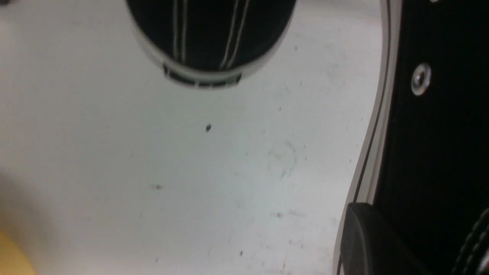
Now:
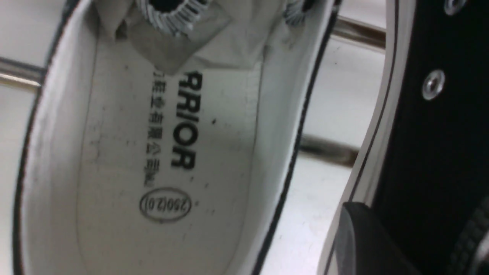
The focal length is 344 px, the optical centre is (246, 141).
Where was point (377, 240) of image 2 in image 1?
on the gripper
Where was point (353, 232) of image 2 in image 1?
on the gripper
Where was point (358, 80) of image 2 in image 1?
out of view
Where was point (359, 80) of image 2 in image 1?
out of view
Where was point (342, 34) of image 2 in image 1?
out of view
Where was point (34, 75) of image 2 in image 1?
out of view
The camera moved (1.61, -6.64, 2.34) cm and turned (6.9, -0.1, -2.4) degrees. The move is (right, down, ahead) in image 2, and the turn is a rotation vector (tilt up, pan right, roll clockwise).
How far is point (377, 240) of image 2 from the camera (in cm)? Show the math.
Same point in image 1: it moves with the camera, so can't triangulate
Depth ≈ 9.1 cm
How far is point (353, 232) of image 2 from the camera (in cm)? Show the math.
Same point in image 1: it moves with the camera, so can't triangulate
Depth ≈ 9.6 cm
